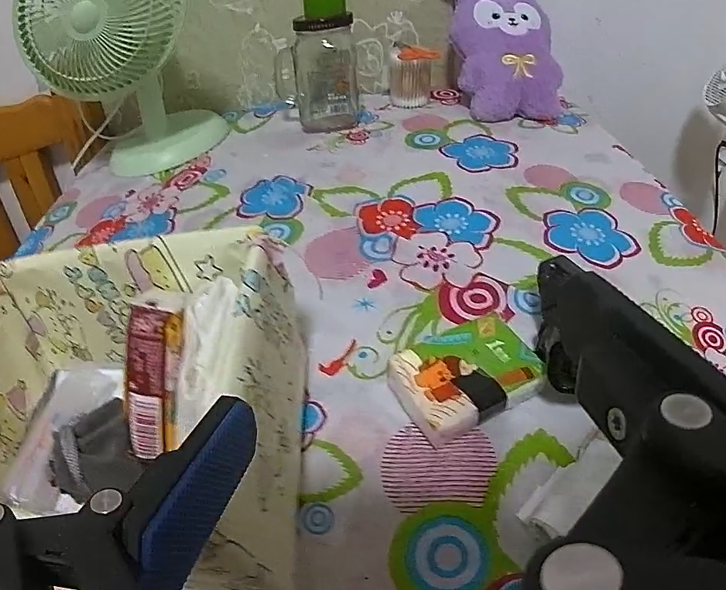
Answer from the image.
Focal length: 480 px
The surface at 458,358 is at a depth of 25.0 cm.
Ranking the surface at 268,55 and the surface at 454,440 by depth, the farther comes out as the surface at 268,55.
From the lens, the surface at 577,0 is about 56.3 cm away.
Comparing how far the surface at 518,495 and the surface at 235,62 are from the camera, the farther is the surface at 235,62.
